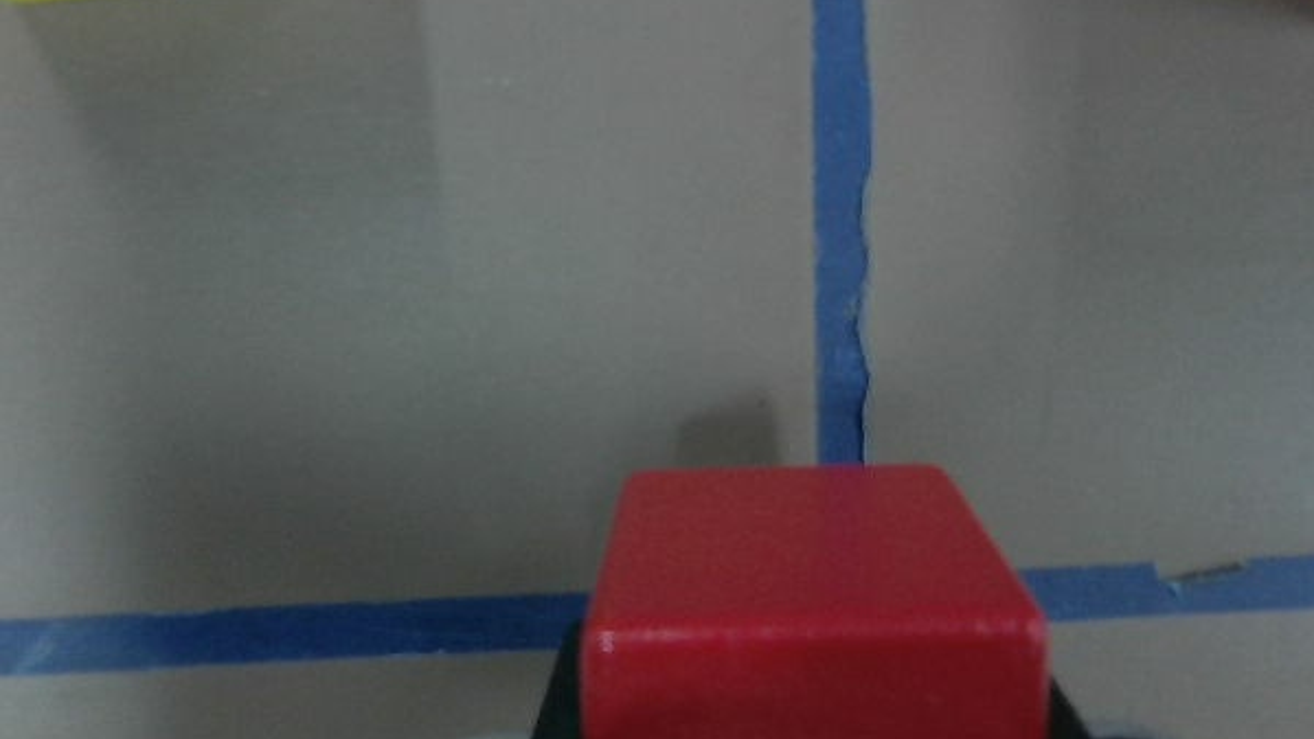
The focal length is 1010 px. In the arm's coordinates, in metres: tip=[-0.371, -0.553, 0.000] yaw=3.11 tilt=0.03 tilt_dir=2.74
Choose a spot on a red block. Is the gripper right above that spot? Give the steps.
Red block: pixel (817, 654)
Going straight down, the gripper lands at: (783, 658)
Error right in the image ~ -0.002 m
Error up in the image ~ 0.025 m
Image right, in the arm's axes = (cos(yaw), sin(yaw)) = (cos(3.11), sin(3.11)) = (-1.000, 0.032)
Image up, in the arm's axes = (-sin(yaw), cos(yaw)) = (-0.032, -1.000)
Move = error right * image right + error up * image up = -0.002 * (-1.000, 0.032) + 0.025 * (-0.032, -1.000) = (0.001, -0.025) m
New position = tip + move = (-0.371, -0.553) + (0.001, -0.025) = (-0.370, -0.578) m
Distance to move = sqrt(0.001**2 + (-0.025)**2) = 0.025 m
Lined up (within 0.02 m)? 0.025 >= 0.02, so no
